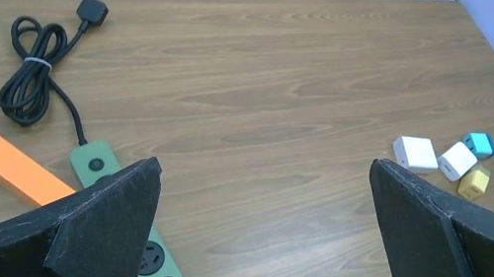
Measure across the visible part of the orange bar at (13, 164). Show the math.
Physical size: about 3.4 cm
Edge pixels: (1, 181), (22, 153)
Apparent size = sqrt((22 - 1)^2 + (181 - 153)^2) = 35 px
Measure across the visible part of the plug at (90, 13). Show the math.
Physical size: about 5.2 cm
Edge pixels: (82, 31), (98, 0)
Apparent size = sqrt((98 - 82)^2 + (31 - 0)^2) = 35 px
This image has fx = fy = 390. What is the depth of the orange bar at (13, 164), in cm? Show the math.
Depth = focal length * physical size / apparent size = 390 * 3.4 / 35 = 37.9 cm
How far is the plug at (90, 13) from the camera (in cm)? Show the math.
Depth = focal length * physical size / apparent size = 390 * 5.2 / 35 = 57.9 cm
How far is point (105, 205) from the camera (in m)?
0.10
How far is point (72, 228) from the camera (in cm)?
8.8
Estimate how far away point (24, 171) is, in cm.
40.4
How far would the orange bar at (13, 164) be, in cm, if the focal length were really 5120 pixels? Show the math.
Depth = focal length * physical size / apparent size = 5120 * 3.4 / 35 = 497.4 cm
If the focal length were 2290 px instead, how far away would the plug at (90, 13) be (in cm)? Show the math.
Depth = focal length * physical size / apparent size = 2290 * 5.2 / 35 = 340.2 cm
